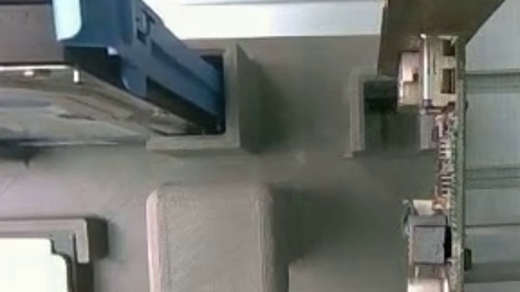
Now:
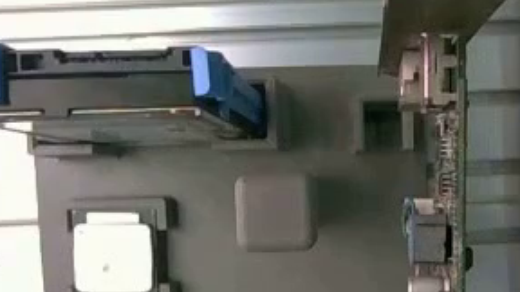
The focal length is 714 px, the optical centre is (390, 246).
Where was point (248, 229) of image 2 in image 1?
[168, 279]
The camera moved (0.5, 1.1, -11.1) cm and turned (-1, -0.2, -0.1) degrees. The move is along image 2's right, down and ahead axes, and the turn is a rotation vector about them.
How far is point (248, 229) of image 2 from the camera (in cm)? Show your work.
In image 1: (168, 279)
Lens distortion: small
Without the rotation = (168, 279) rotated by (1, 0.2, 0.1) degrees = (171, 266)
Parallax in x = 171 - 248 = -77 px
Pixels from centre = 171 - 390 = -219 px
Depth = (focal length × move right - pixels from centre × move ahead) / parallax = (714 × 0.5 - (-219) × (-11.1)) / (-77) = (357 - 2430.9) / (-77) = -2073.9 / (-77) = 26.9 cm
